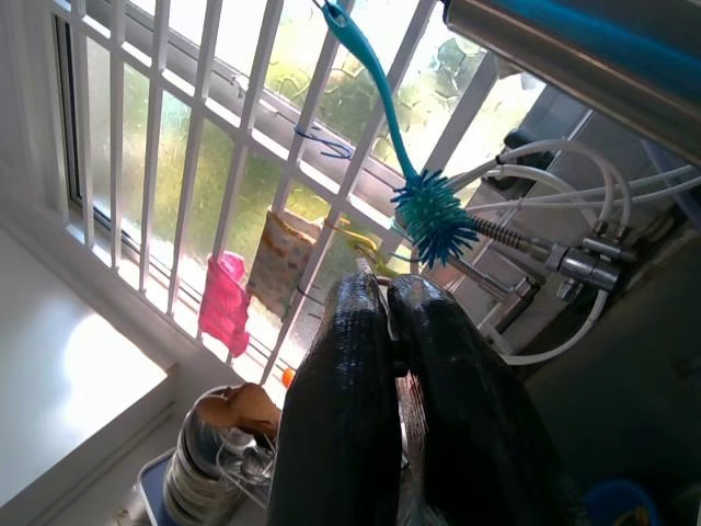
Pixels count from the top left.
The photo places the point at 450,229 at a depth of 38.8cm.
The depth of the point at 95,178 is 116.1cm.
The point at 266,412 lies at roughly 82.9cm from the camera.
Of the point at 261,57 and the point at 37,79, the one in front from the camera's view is the point at 261,57.
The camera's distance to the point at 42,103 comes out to 104.9cm.
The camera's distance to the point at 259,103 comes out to 72.1cm.
